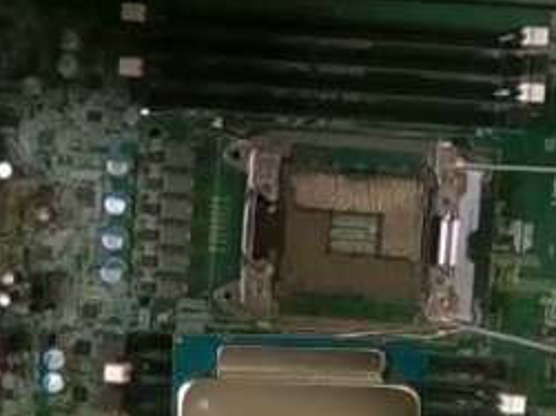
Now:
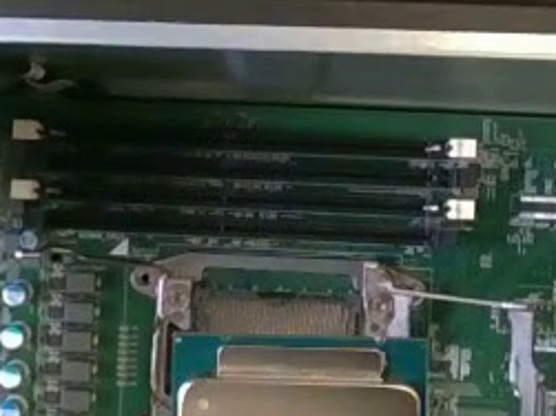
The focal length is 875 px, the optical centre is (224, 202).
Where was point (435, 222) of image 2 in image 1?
[505, 106]
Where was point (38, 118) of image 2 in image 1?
[145, 2]
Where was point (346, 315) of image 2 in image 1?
[421, 190]
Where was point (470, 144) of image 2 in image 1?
[542, 33]
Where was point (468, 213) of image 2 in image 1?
[538, 96]
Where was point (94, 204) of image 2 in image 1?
[190, 84]
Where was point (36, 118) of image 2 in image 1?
[143, 2]
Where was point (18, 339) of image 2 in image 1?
[121, 206]
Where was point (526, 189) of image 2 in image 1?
out of view
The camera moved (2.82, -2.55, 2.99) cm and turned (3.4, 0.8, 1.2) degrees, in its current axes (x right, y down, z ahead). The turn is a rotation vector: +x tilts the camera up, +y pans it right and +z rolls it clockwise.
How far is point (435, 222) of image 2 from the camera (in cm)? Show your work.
Match in image 1: (505, 106)
Lens distortion: small
With the camera's turn undone = (505, 106) rotated by (-3.4, -0.8, -1.2) degrees = (489, 153)
Parallax in y = 153 − 222 = -69 px
Pixels from centre = 153 − 202 = -49 px
Depth = (focal length × move down − pixels from centre × move ahead) / parallax = (875 × (-2.55) − (-49) × 2.99) / (-69) = (-2231.25 − (-146.51)) / (-69) = -2084.74 / (-69) = 30.2 cm
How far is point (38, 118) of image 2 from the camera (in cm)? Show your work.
Match in image 1: (145, 2)
Lens distortion: small
With the camera's turn undone = (145, 2) rotated by (-3.4, -0.8, -1.2) degrees = (130, 58)
Parallax in x = 130 − 38 = 92 px
Pixels from centre = 130 − 224 = -94 px
Depth = (focal length × move right − pixels from centre × move ahead) / parallax = (875 × 2.82 − (-94) × 2.99) / 92 = (2467.5 − (-281.06)) / 92 = 2748.56 / 92 = 29.9 cm
